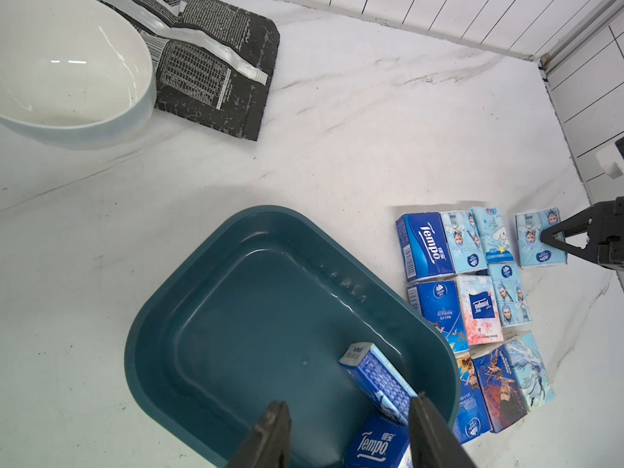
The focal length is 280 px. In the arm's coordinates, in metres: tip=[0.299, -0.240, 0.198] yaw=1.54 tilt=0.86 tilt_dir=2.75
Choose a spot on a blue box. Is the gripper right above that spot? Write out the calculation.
Blue box: pixel (421, 233)
Where the gripper would land: (267, 372)
Gap right in the picture ≈ 0.157 m
Gap up in the picture ≈ 0.137 m
Picture right, in the arm's axes = (cos(yaw), sin(yaw)) = (cos(1.54), sin(1.54)) = (0.031, 1.000)
Picture up, in the arm's axes = (-sin(yaw), cos(yaw)) = (-1.000, 0.031)
Move = gap right × picture right + gap up × picture up = 0.157 × (0.031, 1.000) + 0.137 × (-1.000, 0.031) = (-0.132, 0.161) m
New position = tip + move = (0.299, -0.240) + (-0.132, 0.161) = (0.167, -0.079) m
Distance to move = √((-0.132)² + 0.161²) = 0.208 m
Lined up (within 0.02 m)? 0.208 ≥ 0.02, so no
